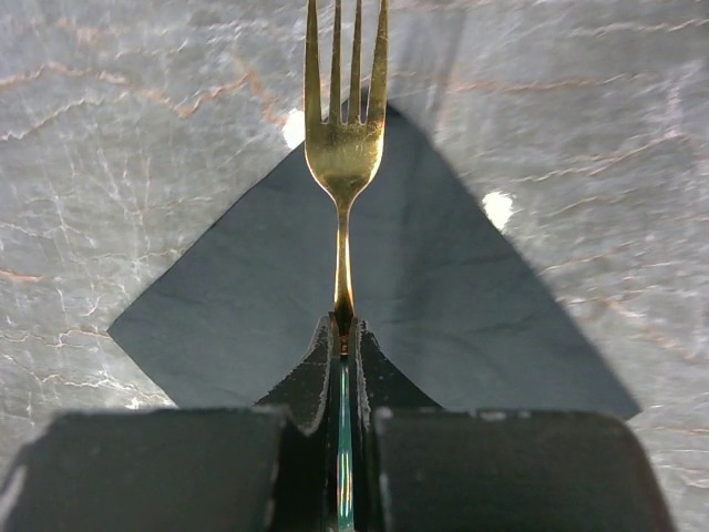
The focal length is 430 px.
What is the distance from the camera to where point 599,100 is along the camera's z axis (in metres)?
0.167

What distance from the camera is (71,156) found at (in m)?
0.211

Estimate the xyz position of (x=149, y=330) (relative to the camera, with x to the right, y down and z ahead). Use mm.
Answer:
(-111, 35, 234)

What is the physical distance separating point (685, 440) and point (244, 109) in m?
0.259

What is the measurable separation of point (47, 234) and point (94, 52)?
0.321 ft

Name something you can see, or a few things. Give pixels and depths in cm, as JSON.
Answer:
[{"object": "fork", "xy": [345, 150], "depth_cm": 13.1}]

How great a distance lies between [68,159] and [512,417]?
0.800 feet

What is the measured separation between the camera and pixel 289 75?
0.600 feet

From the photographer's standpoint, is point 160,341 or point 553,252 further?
point 160,341

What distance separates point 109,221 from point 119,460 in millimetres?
219

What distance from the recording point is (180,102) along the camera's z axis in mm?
194

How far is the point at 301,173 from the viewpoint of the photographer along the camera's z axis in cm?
19.4

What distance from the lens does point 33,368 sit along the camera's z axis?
0.852 feet

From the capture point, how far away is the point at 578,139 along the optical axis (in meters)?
0.173

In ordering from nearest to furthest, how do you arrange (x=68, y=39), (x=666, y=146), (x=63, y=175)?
(x=666, y=146) → (x=68, y=39) → (x=63, y=175)

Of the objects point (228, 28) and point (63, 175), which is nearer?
point (228, 28)

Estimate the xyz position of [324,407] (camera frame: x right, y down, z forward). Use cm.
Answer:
(-0.5, 2.4, 7.5)

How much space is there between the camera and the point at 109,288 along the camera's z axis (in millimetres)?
232
